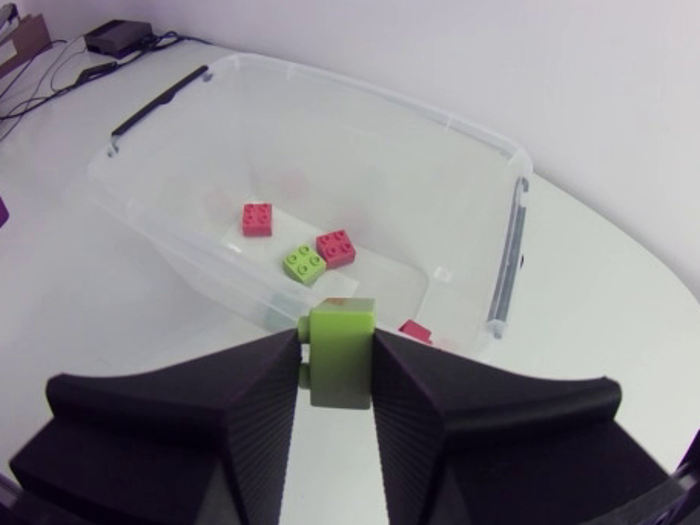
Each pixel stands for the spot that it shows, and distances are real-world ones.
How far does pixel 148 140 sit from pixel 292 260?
0.585ft

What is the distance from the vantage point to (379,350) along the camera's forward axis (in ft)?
0.289

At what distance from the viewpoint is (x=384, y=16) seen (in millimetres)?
440

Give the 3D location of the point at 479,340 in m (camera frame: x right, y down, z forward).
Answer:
(0.063, 0.038, 0.160)

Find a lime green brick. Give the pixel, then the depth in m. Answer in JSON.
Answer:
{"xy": [341, 324], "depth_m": 0.097}

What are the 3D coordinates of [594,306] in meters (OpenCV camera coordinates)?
(0.319, 0.061, 0.372)

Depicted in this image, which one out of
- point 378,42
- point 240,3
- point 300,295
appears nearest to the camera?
point 300,295

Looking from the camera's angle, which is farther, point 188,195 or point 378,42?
point 378,42

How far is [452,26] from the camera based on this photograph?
40.3cm

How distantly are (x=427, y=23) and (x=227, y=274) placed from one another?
1.545 ft

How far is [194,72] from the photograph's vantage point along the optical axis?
24.4 cm

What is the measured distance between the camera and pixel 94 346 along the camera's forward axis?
0.289 m

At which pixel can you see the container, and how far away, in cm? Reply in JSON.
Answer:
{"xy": [321, 82], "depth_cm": 26.1}

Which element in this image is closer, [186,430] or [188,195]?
[186,430]

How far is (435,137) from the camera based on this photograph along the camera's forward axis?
25.7cm

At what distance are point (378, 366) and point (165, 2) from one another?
0.965 meters

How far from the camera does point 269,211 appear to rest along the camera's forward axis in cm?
37.1

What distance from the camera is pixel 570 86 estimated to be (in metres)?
0.371

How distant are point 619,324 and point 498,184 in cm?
30.4
